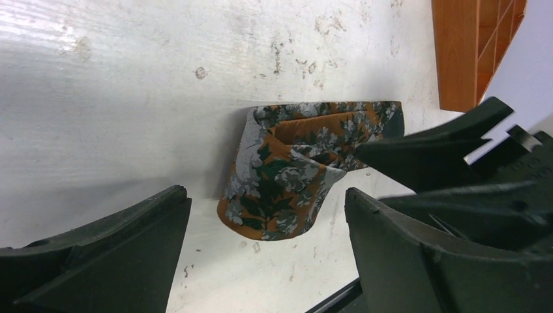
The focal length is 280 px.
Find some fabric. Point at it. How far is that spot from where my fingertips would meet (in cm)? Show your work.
Where the fingertips would meet: pixel (265, 192), depth ≈ 14.9 cm
Fabric: pixel (302, 137), depth ≈ 22.2 cm
Ahead = object depth - fingertip depth = 22.2 - 14.9 = 7.3 cm
Right of the fingertips ≈ 2.7 cm
Down from the fingertips ≈ -3.5 cm
Straight-line distance = √(ahead² + right² + down²) = √(7.3² + 2.7² + (-3.5)²) = 8.5 cm
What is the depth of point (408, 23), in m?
0.320
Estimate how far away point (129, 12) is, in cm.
13.2
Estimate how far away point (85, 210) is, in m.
0.140
